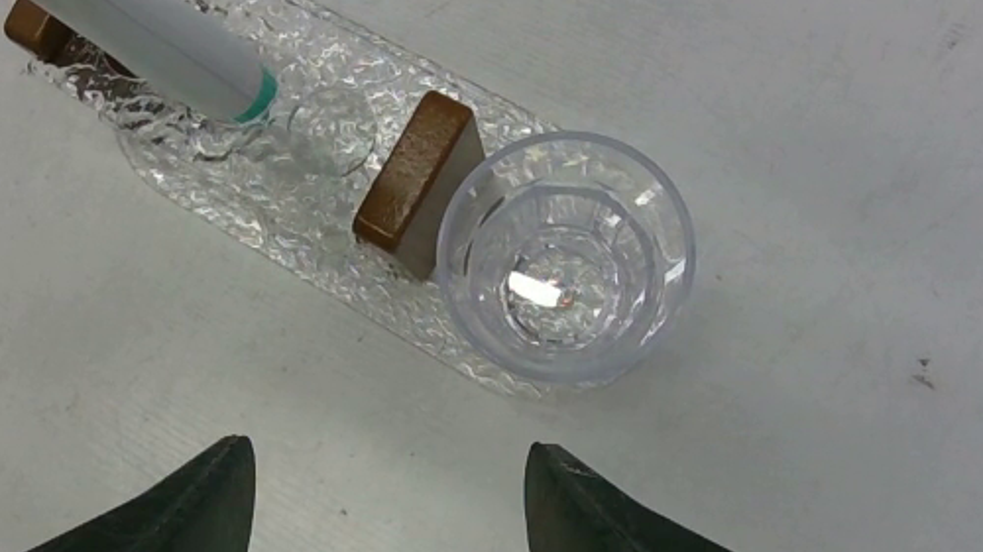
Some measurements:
### Hey, is the hand aimed at the brown block near x=437, y=150 to within about 2 centimeters?
No

### Tell me the along-axis distance from the gripper's tips to the brown block near x=437, y=150. Measure in centimetres.
15.2 centimeters

